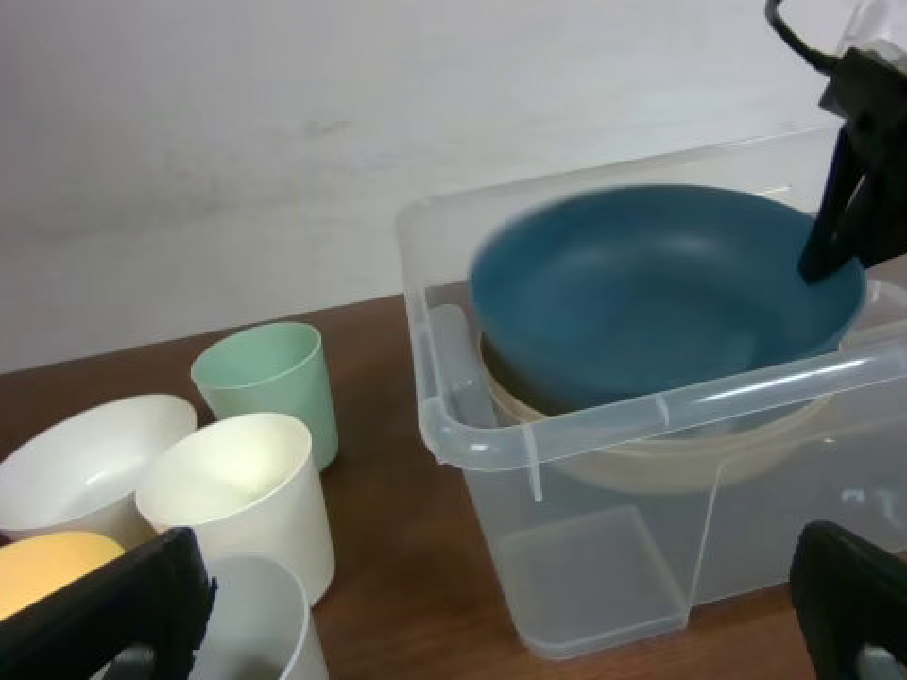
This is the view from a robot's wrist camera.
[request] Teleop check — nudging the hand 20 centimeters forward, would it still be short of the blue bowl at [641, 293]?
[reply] Yes.
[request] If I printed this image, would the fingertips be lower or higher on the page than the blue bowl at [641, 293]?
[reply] Lower.
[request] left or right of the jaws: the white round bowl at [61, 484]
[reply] left
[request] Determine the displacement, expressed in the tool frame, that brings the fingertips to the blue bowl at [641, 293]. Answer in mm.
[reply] 80 to the right, then 63 down, then 270 forward
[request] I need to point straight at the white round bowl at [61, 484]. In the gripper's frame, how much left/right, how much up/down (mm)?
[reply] 292 to the left, then 187 down
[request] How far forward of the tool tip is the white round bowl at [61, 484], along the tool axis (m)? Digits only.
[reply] 0.244
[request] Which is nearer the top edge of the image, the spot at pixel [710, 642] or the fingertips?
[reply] The fingertips.
